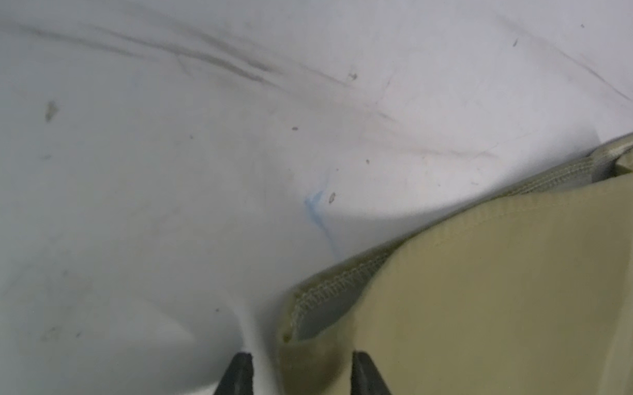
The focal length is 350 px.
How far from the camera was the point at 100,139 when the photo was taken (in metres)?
0.07

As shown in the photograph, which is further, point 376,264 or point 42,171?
point 376,264

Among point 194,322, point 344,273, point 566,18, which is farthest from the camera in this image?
point 566,18

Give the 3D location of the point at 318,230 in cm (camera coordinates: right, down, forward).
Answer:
(0.0, 0.9, 10.8)

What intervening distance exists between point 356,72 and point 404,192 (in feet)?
0.14

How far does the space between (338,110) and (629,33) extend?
19.4 cm

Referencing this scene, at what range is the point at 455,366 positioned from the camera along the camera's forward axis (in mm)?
149

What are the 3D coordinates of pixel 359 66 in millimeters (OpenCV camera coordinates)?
(13, -37, 103)

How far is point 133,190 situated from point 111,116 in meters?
0.02

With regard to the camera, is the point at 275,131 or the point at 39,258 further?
the point at 275,131

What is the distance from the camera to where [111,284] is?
78 mm

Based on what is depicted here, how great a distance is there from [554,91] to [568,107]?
1.6cm

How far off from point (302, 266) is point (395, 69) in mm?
65

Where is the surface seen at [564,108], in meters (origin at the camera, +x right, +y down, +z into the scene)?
(0.117, -0.040, 0.173)

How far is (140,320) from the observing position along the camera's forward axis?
0.275ft

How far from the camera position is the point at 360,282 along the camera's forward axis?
0.12m

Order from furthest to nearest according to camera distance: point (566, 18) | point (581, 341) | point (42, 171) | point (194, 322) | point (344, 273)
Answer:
point (581, 341)
point (566, 18)
point (344, 273)
point (194, 322)
point (42, 171)

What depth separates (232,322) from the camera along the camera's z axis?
98 mm

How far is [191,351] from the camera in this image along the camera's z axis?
0.306 ft

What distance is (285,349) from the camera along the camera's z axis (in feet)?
0.34

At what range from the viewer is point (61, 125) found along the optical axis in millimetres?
66

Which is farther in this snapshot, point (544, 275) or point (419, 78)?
point (544, 275)

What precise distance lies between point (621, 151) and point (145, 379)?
0.25 meters
